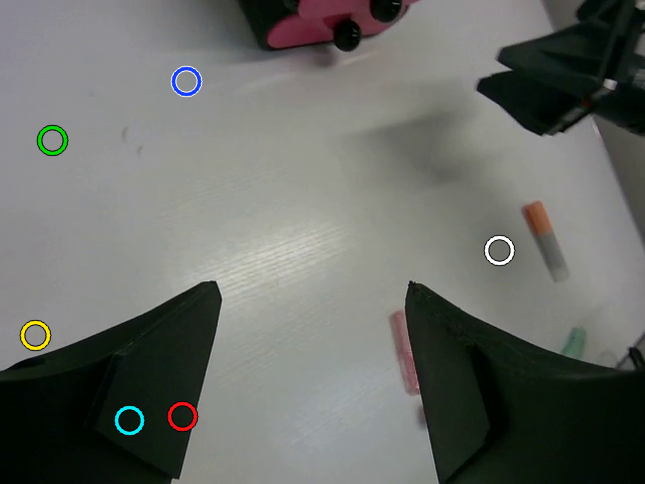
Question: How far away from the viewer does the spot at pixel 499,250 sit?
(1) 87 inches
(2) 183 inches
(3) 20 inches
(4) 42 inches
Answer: (3)

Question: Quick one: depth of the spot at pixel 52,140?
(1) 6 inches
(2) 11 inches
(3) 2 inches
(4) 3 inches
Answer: (2)

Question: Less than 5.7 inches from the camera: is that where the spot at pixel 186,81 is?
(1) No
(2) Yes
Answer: (1)

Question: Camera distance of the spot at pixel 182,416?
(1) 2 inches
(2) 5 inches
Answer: (2)

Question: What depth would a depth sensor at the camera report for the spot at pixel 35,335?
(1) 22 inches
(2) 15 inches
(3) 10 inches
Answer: (3)

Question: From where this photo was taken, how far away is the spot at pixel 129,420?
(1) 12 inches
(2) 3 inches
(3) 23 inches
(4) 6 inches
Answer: (2)

